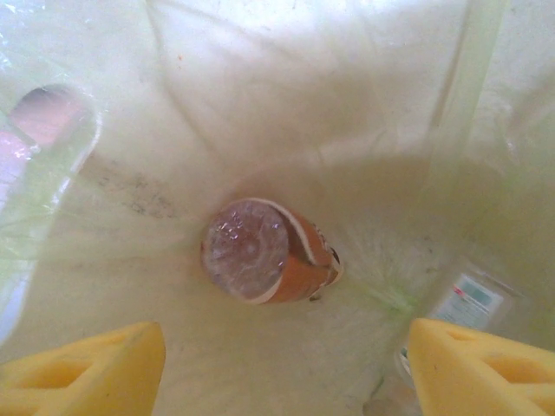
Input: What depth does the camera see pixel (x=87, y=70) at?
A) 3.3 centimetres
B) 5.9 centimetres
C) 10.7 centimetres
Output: C)
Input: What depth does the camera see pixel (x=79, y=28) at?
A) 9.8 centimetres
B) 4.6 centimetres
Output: A)
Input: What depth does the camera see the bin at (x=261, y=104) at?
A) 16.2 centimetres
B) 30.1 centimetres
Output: A)
